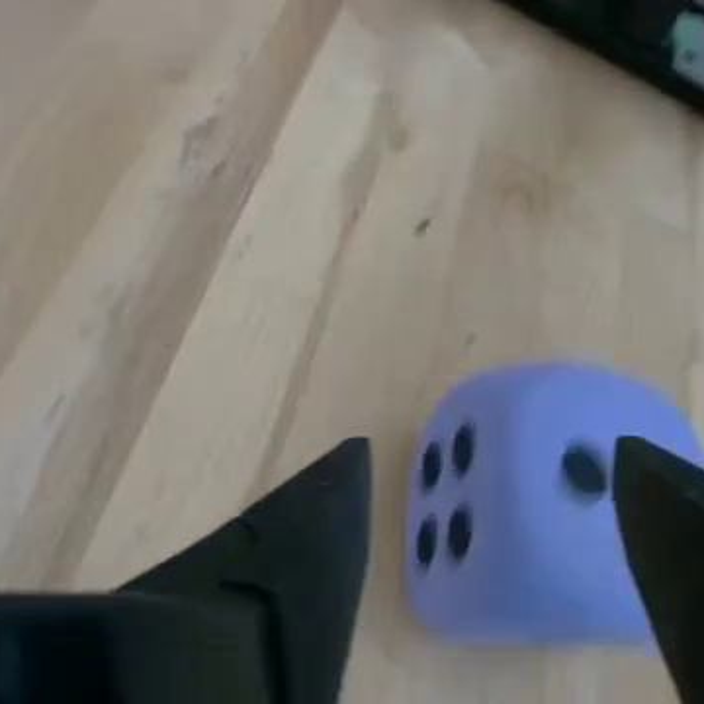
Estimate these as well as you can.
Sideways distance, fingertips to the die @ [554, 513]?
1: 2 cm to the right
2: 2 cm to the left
1
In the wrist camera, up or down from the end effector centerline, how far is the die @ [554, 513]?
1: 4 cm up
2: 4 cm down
2
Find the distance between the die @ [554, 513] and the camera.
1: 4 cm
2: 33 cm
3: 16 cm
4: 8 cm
3
